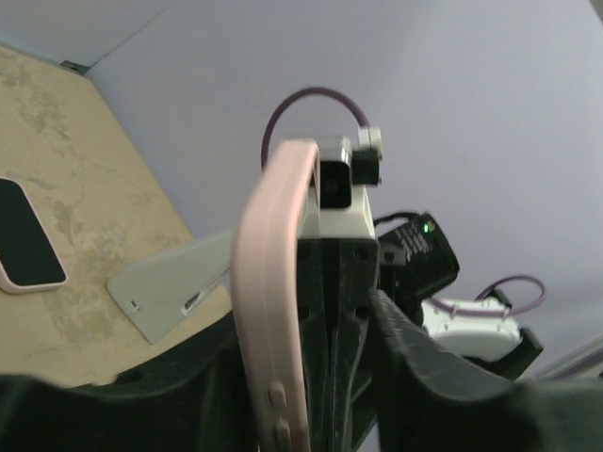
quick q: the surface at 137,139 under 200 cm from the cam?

Yes

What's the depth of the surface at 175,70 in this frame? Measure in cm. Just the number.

86.5

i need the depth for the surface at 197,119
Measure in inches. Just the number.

34.0

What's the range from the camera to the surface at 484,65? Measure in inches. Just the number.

29.4

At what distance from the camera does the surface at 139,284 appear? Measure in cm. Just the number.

56.4

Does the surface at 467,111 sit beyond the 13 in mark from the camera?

Yes

